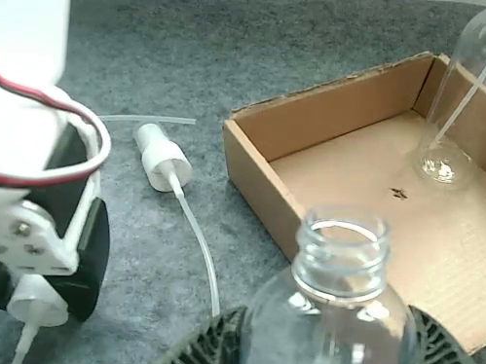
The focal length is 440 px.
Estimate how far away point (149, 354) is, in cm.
19.2
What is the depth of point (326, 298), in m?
0.099
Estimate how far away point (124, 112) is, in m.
0.285
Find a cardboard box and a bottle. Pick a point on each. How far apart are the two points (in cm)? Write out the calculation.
Cardboard box: pixel (485, 252), depth ~ 24.4 cm
Bottle: pixel (329, 340), depth ~ 9.8 cm
Difference in the image plane ~ 9.7 cm
Depth difference = 24.4 - 9.8 = 14.6 cm
Straight-line distance = sqrt(difference in the image plane**2 + depth difference**2) = sqrt(9.7**2 + 14.6**2) = 17.5 cm
